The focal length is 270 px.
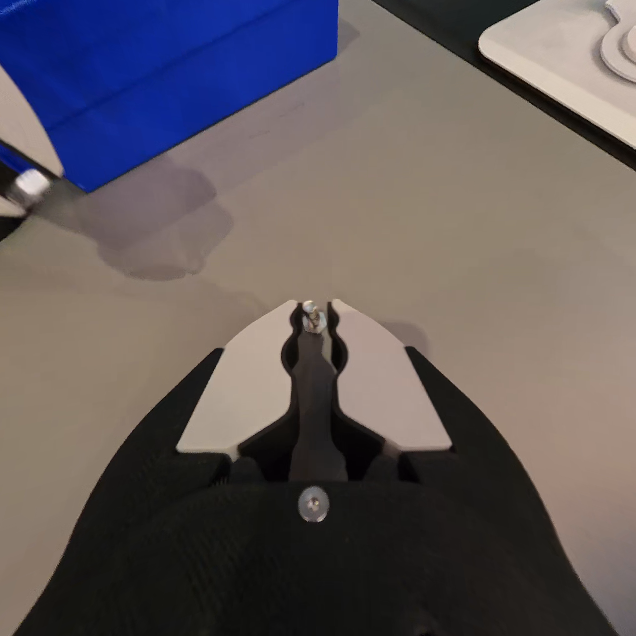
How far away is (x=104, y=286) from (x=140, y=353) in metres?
0.068

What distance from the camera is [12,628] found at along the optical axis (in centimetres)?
13.2

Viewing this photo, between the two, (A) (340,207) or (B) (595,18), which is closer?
(A) (340,207)

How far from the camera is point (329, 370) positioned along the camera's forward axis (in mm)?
155

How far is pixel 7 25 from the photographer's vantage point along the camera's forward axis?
0.474ft

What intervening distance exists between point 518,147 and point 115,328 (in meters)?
0.312

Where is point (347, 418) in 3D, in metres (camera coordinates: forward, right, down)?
(0.071, 0.008, 0.027)

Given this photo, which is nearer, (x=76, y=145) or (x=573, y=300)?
(x=573, y=300)

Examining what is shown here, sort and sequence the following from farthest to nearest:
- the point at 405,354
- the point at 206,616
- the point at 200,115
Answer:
the point at 200,115 > the point at 405,354 > the point at 206,616

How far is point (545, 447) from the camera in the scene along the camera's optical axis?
5.03 inches

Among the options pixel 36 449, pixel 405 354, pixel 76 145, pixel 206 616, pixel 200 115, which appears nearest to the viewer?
pixel 206 616

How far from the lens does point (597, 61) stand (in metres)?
0.202

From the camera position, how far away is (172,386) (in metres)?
0.165

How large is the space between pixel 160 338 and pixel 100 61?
0.185 m

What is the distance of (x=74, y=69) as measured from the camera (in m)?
0.171

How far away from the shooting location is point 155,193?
0.743 feet

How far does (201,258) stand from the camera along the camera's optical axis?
7.72 inches

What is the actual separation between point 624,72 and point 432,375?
28.4 centimetres

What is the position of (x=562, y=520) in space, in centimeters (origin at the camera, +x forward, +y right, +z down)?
(11.8, 10.8, 8.9)

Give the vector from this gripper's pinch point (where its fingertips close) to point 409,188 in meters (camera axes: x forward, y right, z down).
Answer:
(0.046, 0.067, -0.087)

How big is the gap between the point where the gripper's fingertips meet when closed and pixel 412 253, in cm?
7.8

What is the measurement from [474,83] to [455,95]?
2.0cm

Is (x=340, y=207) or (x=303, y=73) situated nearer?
(x=340, y=207)

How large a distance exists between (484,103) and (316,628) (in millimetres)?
303

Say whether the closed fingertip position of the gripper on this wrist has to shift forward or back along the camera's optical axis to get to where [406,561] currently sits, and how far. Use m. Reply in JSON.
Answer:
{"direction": "back", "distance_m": 0.102}

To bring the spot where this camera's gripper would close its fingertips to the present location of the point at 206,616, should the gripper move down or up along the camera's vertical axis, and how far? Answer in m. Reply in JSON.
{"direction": "down", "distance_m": 0.049}

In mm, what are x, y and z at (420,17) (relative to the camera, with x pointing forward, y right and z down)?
(259, 100, -293)
